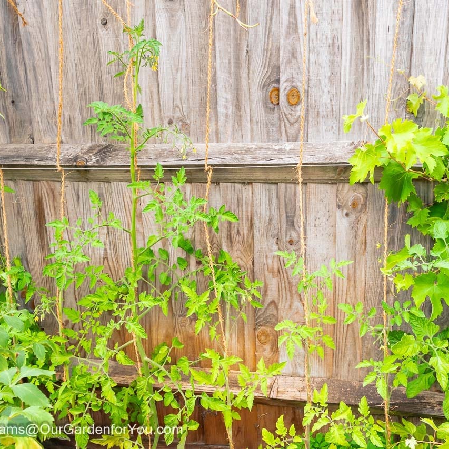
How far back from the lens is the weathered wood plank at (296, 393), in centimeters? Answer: 158.0 cm
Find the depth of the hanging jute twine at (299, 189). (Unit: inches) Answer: 55.2 in
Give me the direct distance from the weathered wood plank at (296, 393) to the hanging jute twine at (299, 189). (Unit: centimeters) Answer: 67.0 cm
